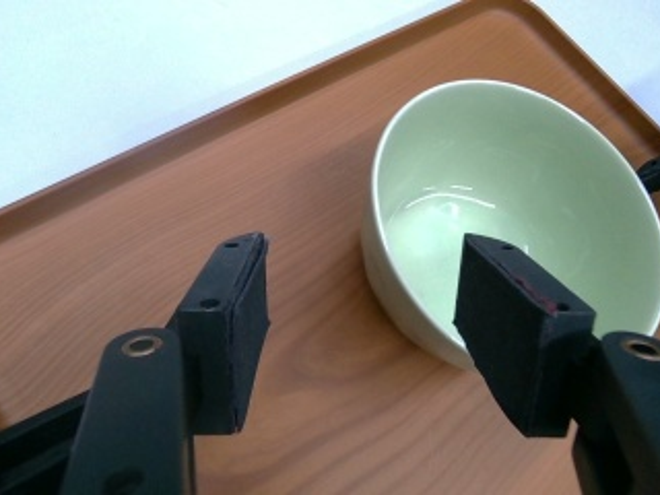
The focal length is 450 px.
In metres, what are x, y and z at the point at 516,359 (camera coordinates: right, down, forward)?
(0.034, 0.020, 0.081)

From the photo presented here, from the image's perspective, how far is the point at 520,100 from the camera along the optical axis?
0.193 metres

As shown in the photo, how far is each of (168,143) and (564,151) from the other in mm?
178

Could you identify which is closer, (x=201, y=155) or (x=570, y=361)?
(x=570, y=361)

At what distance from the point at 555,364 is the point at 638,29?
0.387m

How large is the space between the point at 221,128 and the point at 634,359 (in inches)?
7.69

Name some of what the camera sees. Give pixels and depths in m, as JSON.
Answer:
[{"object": "bowl", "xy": [512, 207], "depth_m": 0.223}]

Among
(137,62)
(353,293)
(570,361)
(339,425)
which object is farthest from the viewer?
(137,62)

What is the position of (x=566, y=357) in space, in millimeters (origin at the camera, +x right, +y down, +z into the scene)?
(39, 18, 74)

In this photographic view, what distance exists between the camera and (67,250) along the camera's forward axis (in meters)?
0.182

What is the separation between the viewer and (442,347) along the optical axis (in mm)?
153

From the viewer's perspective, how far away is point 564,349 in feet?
0.242

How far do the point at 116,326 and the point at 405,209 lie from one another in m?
0.138

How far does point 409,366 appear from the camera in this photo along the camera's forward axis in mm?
200

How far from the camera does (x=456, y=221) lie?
226 mm

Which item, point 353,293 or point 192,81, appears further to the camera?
point 192,81

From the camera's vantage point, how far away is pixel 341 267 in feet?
0.687

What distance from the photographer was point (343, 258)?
0.212 m
